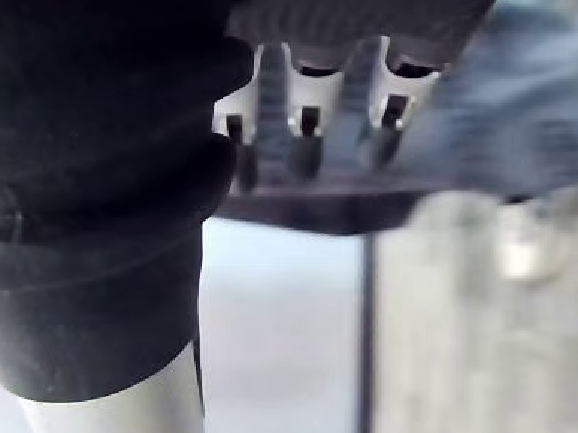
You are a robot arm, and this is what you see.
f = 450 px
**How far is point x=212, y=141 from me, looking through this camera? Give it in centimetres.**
roughly 6.8 centimetres

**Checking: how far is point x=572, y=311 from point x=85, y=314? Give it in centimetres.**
roughly 80.8 centimetres

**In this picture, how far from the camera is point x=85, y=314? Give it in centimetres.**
roughly 6.6 centimetres

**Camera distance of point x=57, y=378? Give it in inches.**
roughly 2.8 inches

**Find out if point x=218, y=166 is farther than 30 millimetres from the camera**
yep

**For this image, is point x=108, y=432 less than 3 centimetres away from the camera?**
nope

